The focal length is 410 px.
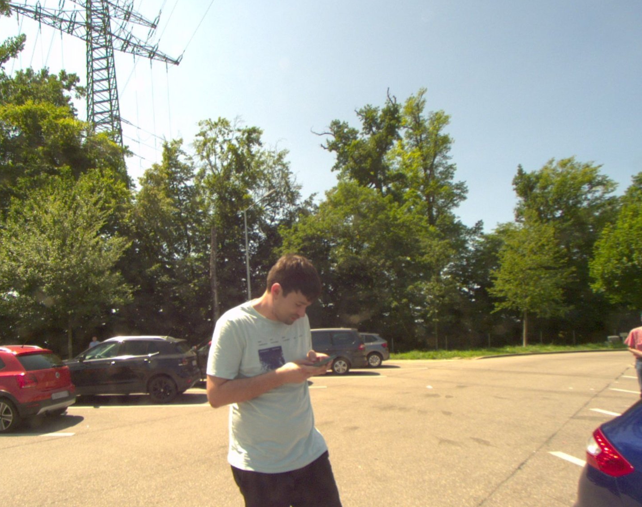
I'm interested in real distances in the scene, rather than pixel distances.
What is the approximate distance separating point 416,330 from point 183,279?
2197cm

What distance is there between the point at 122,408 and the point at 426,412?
683cm

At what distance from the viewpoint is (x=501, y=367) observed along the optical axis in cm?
1770

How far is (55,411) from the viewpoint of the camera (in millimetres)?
6193

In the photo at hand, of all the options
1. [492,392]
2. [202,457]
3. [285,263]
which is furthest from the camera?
[285,263]

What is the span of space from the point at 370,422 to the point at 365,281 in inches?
906

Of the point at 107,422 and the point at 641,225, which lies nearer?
the point at 107,422

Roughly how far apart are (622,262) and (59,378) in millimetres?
32160

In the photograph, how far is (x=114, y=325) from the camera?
17.1 metres

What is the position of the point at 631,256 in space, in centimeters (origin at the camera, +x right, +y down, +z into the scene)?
(1867, 60, 2941)

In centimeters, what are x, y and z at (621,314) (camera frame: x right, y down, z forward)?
(2788, 628, 4395)

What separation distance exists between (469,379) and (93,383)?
11480mm

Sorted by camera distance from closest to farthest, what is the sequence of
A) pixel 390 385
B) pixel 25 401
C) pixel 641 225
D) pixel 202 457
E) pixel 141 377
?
pixel 202 457
pixel 25 401
pixel 141 377
pixel 390 385
pixel 641 225

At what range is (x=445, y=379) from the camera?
14.0 m

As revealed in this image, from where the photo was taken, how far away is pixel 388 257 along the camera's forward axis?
93.5 feet

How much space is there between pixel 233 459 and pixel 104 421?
292 inches

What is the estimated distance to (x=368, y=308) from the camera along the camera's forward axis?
31.4 metres

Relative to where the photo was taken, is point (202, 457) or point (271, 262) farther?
point (271, 262)

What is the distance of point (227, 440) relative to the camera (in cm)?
147

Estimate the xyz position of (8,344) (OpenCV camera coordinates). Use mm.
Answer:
(-15411, 4197, 17419)

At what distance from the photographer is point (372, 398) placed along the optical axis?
998cm

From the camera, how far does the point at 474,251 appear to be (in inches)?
1570

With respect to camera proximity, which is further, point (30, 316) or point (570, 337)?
point (570, 337)
